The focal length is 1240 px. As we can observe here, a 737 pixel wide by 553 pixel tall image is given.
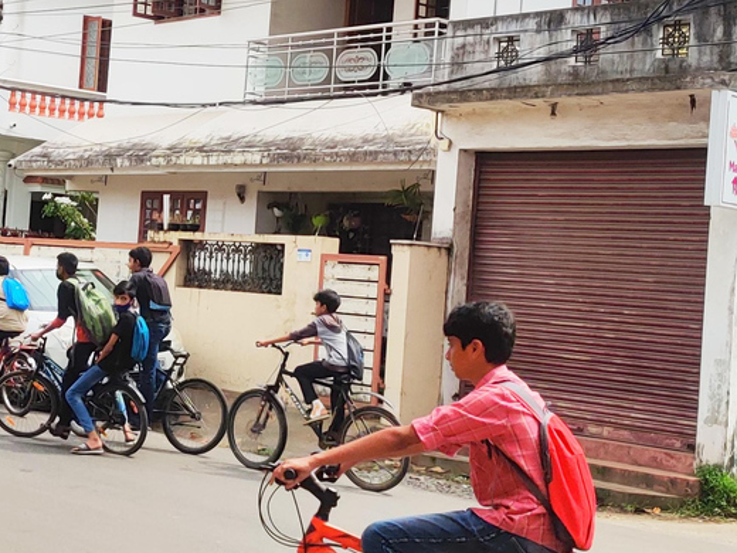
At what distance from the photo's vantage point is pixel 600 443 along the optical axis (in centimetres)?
1193

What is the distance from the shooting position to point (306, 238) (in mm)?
14657

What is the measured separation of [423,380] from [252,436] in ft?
8.97

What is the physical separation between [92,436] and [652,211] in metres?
5.57

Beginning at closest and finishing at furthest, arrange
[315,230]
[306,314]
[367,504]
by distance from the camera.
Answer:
[367,504] < [306,314] < [315,230]

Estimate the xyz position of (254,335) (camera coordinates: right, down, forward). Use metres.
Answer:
(-1.42, 0.73, 15.36)

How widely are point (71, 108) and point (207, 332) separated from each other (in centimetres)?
830

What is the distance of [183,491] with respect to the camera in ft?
30.6

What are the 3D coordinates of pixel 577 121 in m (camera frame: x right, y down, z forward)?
(2.05, -1.52, 12.22)

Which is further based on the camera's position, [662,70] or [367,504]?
[662,70]

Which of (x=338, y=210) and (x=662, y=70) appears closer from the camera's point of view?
(x=662, y=70)

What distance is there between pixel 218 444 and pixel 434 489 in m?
2.45

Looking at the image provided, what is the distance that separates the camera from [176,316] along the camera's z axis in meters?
16.3

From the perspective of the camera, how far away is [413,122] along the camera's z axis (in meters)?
16.0

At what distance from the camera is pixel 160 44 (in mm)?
20776

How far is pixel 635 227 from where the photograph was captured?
39.0 feet

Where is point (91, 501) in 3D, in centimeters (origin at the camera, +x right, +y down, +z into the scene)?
(-195, 158, 862)

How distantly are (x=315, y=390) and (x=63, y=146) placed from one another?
38.2ft

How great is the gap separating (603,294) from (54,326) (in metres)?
5.26

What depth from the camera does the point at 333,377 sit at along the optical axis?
1078 centimetres

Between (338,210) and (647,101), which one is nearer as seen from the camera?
(647,101)

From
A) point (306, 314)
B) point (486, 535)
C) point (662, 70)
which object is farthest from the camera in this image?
point (306, 314)

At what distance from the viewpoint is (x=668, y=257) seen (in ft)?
38.2
